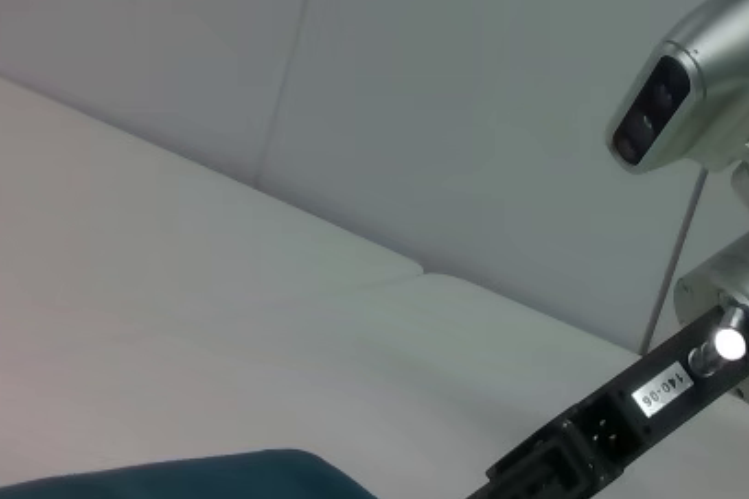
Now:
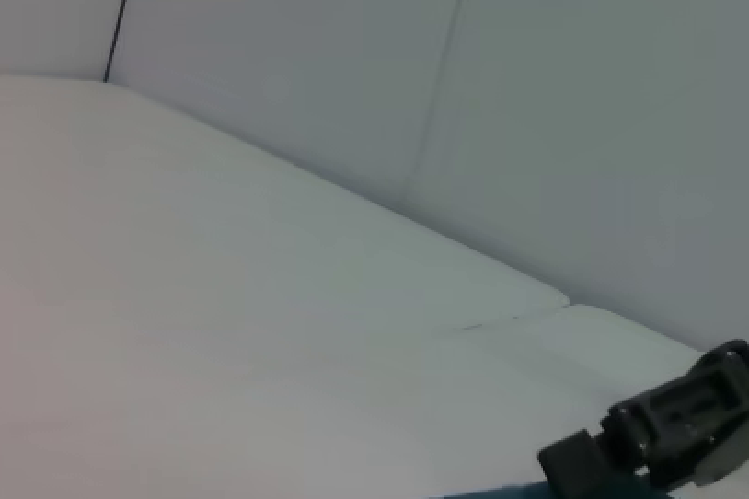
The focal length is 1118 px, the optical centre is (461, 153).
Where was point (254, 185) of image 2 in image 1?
[103, 160]
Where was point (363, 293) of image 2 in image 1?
[210, 264]
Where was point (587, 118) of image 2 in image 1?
[441, 90]
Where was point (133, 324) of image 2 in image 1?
out of view
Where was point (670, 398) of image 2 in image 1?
moved
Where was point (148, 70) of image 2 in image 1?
out of view
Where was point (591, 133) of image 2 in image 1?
[444, 105]
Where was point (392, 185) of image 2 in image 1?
[248, 159]
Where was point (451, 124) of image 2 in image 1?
[307, 97]
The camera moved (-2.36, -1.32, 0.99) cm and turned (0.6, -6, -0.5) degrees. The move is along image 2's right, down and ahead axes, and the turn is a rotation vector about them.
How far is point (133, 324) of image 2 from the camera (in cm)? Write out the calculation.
In image 1: out of view, so can't triangulate
Depth by eye ~ 60.4 cm
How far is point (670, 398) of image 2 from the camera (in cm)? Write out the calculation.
In image 1: it moved, so can't triangulate
Depth by eye ~ 46.0 cm
